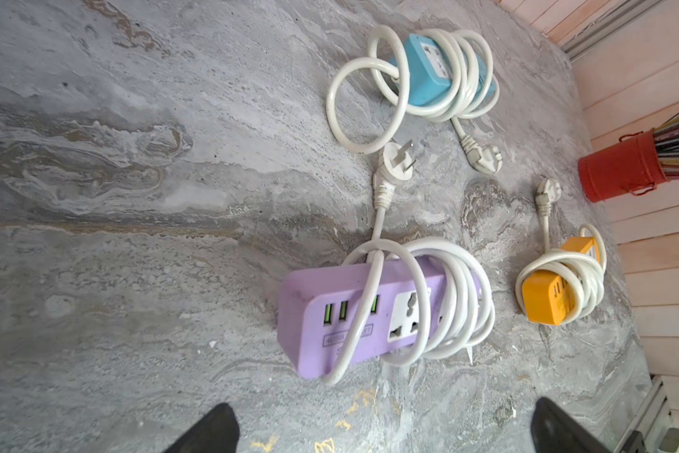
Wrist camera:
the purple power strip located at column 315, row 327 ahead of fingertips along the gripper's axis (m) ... 0.059
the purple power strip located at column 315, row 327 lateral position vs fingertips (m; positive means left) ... 0.036
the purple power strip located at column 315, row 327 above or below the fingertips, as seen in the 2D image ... above
